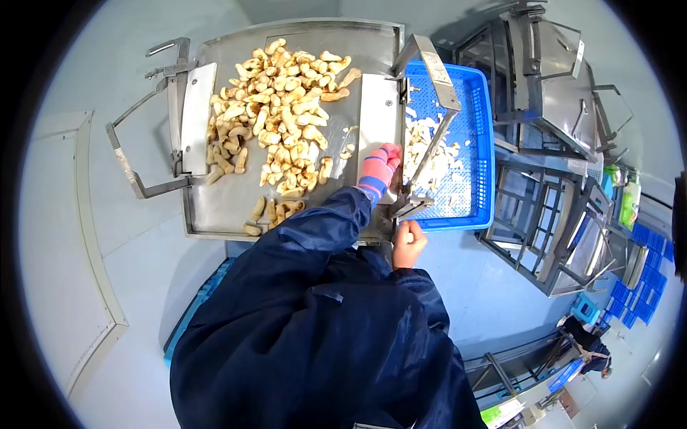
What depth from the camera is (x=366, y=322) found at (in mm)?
208

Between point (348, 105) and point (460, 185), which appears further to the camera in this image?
point (460, 185)

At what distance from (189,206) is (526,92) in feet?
3.864

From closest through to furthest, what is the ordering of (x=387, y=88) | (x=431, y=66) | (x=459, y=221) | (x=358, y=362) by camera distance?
1. (x=358, y=362)
2. (x=431, y=66)
3. (x=387, y=88)
4. (x=459, y=221)

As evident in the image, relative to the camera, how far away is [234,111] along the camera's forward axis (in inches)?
15.04

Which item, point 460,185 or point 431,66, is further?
point 460,185

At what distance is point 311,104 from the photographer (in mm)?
422

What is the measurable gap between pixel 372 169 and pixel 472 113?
58.6 centimetres

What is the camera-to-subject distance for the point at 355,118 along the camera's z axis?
0.467 meters

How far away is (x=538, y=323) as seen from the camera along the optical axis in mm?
1834

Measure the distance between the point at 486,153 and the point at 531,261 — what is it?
71.6 centimetres

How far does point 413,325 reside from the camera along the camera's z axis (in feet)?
0.764

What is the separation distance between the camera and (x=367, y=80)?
431 millimetres

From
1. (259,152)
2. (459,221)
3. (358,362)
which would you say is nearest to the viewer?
(358,362)

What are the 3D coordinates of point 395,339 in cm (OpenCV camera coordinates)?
(4.1, 11.5, 20.3)

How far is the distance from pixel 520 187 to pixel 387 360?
170.0 centimetres

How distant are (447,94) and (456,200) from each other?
0.621m

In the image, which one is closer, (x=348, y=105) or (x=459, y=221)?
(x=348, y=105)

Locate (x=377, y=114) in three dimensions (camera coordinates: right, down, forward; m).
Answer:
(0.052, -0.260, 0.457)

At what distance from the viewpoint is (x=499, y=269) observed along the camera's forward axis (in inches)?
59.72

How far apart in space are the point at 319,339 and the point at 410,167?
0.663 m

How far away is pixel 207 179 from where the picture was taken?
0.463 metres

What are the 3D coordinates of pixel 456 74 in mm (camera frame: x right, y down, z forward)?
(370, -562, 600)
